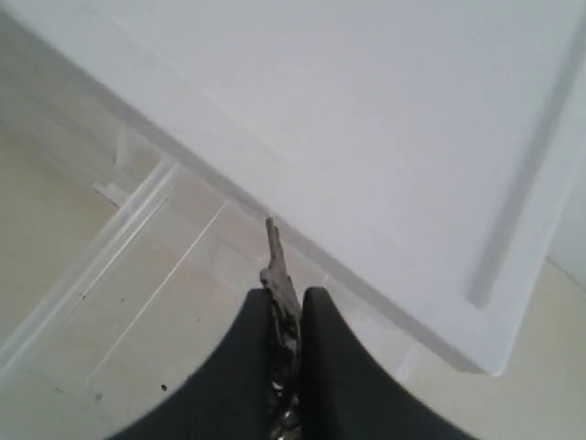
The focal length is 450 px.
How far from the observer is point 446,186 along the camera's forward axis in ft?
0.660

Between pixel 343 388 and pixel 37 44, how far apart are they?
0.471 feet

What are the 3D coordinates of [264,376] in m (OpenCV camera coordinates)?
(-0.005, 0.032, 0.084)

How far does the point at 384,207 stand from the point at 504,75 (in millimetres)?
106

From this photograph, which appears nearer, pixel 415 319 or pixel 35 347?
pixel 415 319

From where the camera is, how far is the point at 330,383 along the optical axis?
7.5 cm

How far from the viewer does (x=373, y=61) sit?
0.659 ft

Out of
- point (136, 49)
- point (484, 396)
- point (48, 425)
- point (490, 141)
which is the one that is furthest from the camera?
point (484, 396)

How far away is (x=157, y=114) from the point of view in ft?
0.514

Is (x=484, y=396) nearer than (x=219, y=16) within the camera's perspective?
No

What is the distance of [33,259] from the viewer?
1.130 feet

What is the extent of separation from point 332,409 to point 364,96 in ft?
0.497

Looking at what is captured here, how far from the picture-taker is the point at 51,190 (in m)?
0.359

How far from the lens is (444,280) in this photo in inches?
7.42

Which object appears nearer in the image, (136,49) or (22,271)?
(136,49)

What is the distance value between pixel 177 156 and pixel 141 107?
20mm

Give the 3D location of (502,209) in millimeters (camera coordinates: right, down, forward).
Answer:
(97, 4, 210)

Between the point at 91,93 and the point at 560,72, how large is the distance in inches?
9.23

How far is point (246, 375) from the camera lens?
77 mm

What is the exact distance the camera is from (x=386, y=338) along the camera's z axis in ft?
1.442

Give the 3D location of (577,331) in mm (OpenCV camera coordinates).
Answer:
(335, 152, 534)

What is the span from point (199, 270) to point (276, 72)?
9.68 inches

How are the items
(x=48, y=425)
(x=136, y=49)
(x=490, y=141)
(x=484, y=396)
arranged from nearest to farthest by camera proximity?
(x=136, y=49)
(x=490, y=141)
(x=48, y=425)
(x=484, y=396)
